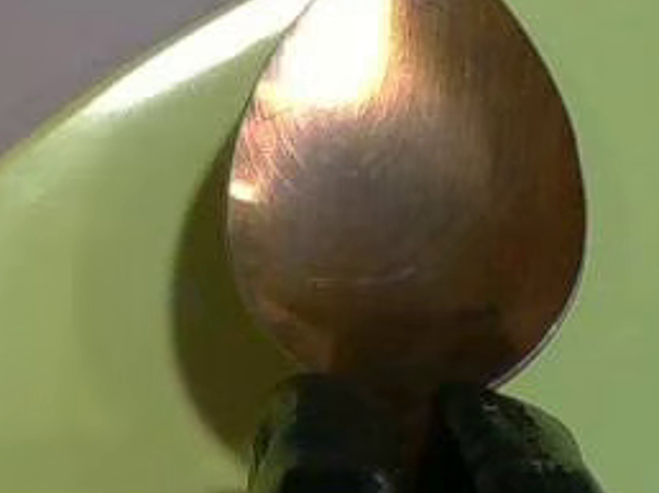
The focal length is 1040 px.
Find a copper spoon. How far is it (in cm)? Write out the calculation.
Position in the image: (407, 169)
Opposite edges: (282, 347), (532, 47)
Span in pixels = √((532 - 282)² + (347 - 47)²) = 391 px
Real span ≈ 4.6 cm
Distance = focal length · real span / span in pixels = 1040 · 4.6 / 391 = 12.2 cm
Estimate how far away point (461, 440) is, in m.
0.085
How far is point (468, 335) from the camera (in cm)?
11.2
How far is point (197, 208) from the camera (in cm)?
12.6
